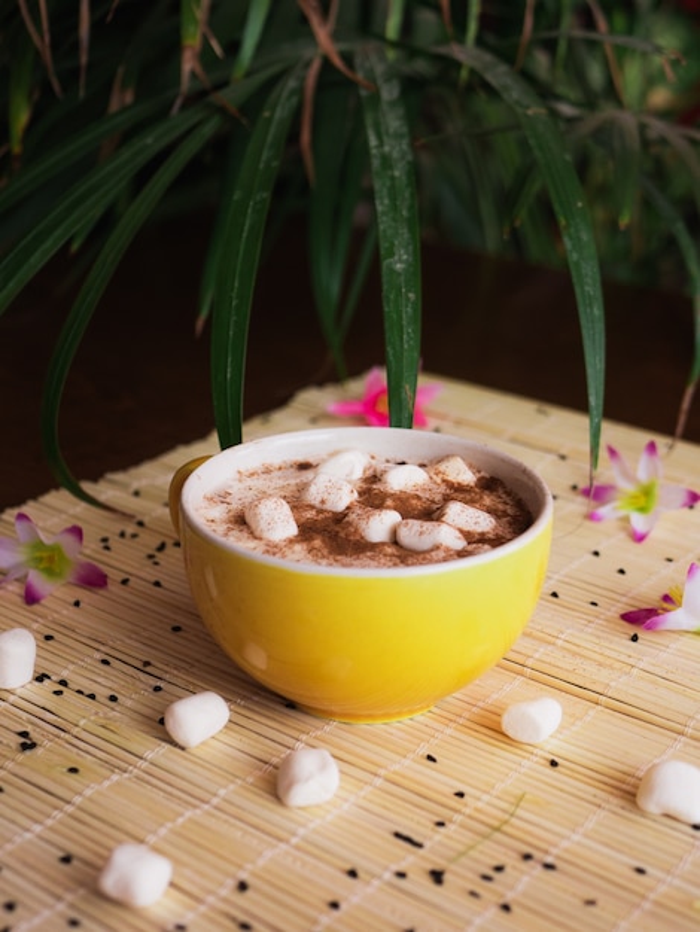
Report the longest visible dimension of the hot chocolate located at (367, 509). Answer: Approximately 0.10 m.
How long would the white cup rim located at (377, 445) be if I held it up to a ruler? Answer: It measures roughly 0.12 m.
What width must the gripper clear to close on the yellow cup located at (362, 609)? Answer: About 0.10 m.
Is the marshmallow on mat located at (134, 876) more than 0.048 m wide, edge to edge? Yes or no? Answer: no
